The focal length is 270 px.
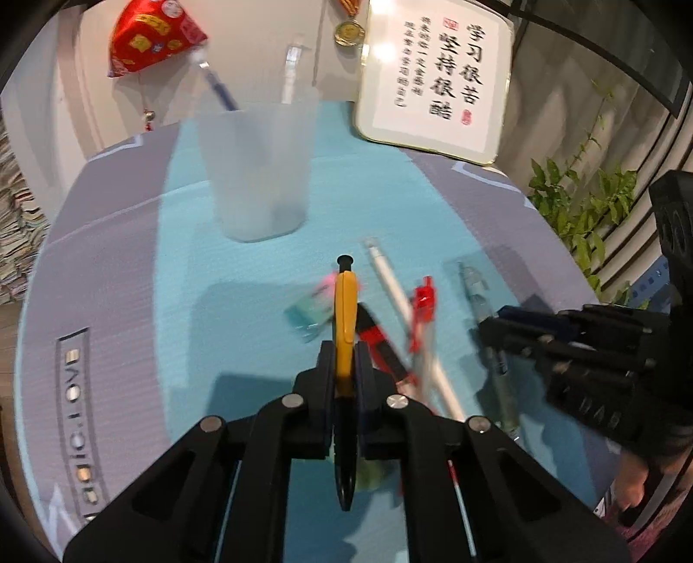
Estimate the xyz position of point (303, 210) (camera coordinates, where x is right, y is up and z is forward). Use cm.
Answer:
(-3.1, 5.1, 17.9)

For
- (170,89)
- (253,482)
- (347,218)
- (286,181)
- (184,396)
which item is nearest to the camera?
(253,482)

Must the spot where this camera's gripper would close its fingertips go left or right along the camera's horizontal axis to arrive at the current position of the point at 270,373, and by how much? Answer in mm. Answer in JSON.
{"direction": "left", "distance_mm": 40}

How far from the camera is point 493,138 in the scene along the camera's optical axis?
270mm

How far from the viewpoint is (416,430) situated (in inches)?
2.59

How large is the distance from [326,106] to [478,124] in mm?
214

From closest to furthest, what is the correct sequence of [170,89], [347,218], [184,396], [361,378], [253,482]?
1. [253,482]
2. [361,378]
3. [184,396]
4. [347,218]
5. [170,89]

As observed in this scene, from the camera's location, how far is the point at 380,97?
0.242 metres

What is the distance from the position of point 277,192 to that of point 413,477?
0.496 ft

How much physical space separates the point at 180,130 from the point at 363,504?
0.418 meters

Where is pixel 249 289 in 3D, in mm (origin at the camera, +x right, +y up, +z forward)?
(-60, -4, 154)

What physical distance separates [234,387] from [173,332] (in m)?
0.051

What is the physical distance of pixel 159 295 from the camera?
0.140 m

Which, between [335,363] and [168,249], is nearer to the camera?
[335,363]

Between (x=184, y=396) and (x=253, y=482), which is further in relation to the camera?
(x=184, y=396)

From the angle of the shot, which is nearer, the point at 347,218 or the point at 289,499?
the point at 289,499

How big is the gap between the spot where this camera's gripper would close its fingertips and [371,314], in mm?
34

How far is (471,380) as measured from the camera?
140mm

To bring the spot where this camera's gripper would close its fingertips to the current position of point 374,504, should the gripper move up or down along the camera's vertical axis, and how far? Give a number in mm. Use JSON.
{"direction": "down", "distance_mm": 74}

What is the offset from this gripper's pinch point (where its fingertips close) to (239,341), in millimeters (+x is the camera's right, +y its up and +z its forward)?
(-60, 2, 4)

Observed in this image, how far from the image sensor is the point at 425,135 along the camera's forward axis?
0.883 ft

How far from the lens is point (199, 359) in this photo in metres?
0.125

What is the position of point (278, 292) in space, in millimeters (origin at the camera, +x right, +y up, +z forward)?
(-42, -6, 156)

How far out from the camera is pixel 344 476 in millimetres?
88

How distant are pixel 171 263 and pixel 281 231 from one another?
0.082 metres

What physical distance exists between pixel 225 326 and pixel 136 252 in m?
0.102

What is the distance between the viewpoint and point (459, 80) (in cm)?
22.9
